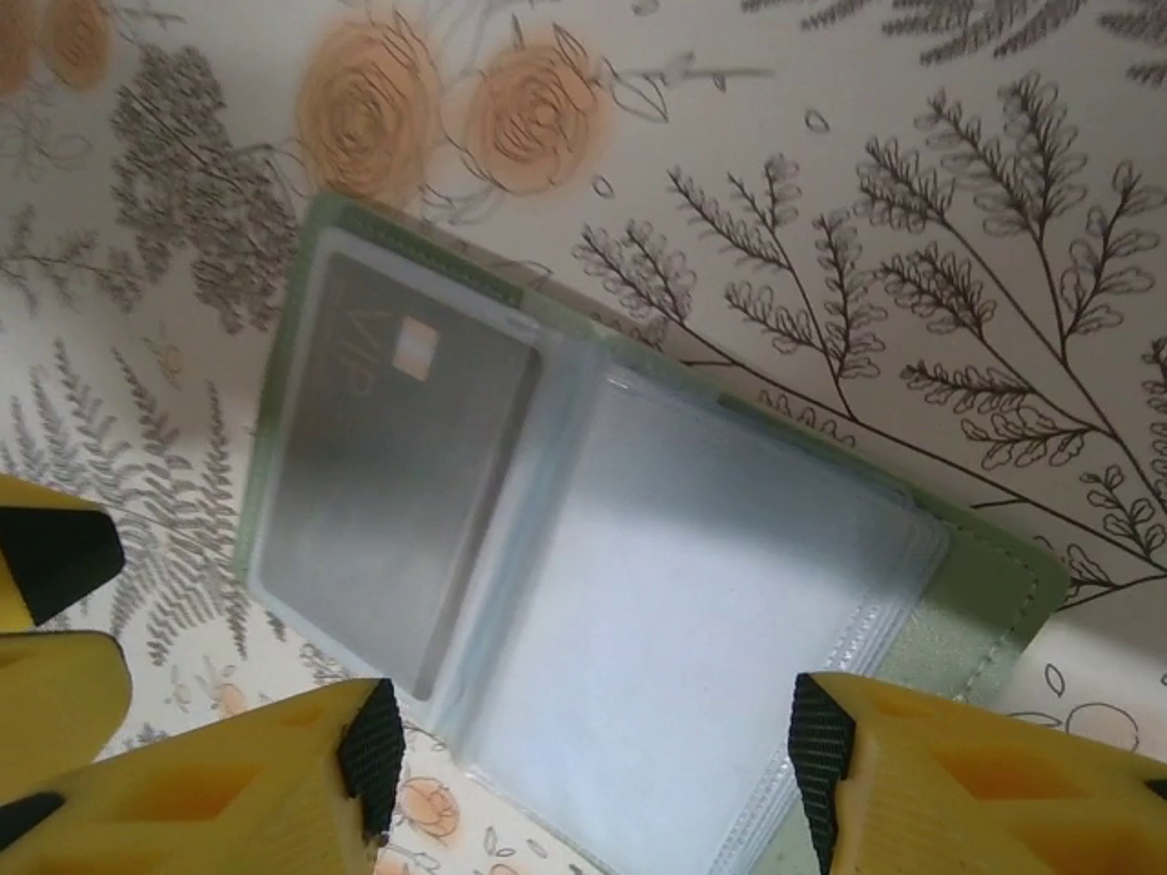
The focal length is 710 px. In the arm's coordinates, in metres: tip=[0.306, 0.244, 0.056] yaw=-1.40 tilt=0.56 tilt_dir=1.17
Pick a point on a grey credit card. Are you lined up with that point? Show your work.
Grey credit card: pixel (411, 401)
Spot straight below the gripper: (698, 605)
Gap right in the image ≈ -0.059 m
Gap up in the image ≈ 0.036 m
Image right, in the arm's axes = (cos(yaw), sin(yaw)) = (cos(-1.40), sin(-1.40)) = (0.170, -0.985)
Image up, in the arm's axes = (-sin(yaw), cos(yaw)) = (0.985, 0.170)
Move = gap right × image right + gap up × image up = -0.059 × (0.170, -0.985) + 0.036 × (0.985, 0.170) = (0.025, 0.064) m
New position = tip + move = (0.306, 0.244) + (0.025, 0.064) = (0.331, 0.308) m
Distance to move = √(0.025² + 0.064²) = 0.069 m
Lined up (within 0.02 m)? 0.069 ≥ 0.02, so no
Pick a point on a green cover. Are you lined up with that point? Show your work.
Green cover: pixel (998, 584)
Spot straight below the gripper: (698, 605)
Gap right in the image ≈ 0.046 m
Gap up in the image ≈ 0.010 m
Image right, in the arm's axes = (cos(yaw), sin(yaw)) = (cos(-1.40), sin(-1.40)) = (0.170, -0.985)
Image up, in the arm's axes = (-sin(yaw), cos(yaw)) = (0.985, 0.170)
Move = gap right × image right + gap up × image up = 0.046 × (0.170, -0.985) + 0.010 × (0.985, 0.170) = (0.018, -0.044) m
New position = tip + move = (0.306, 0.244) + (0.018, -0.044) = (0.324, 0.200) m
Distance to move = √(0.018² + (-0.044)²) = 0.048 m
Lined up (within 0.02 m)? 0.048 ≥ 0.02, so no
